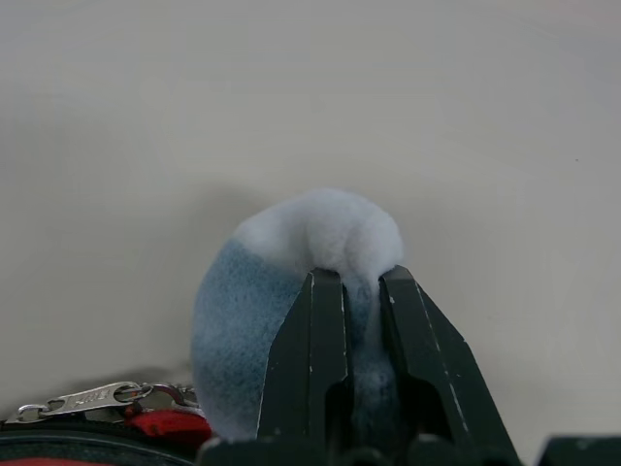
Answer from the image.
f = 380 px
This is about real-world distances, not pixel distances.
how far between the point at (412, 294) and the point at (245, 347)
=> 4.3 cm.
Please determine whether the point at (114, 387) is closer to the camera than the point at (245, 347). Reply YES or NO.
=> NO.
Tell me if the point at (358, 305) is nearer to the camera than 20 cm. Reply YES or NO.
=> YES.
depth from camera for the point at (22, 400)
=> 13.6 cm.
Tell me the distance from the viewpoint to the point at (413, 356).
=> 6.4 cm.
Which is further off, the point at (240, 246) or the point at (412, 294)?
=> The point at (240, 246).
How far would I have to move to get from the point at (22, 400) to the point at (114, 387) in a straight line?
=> 3.2 cm.
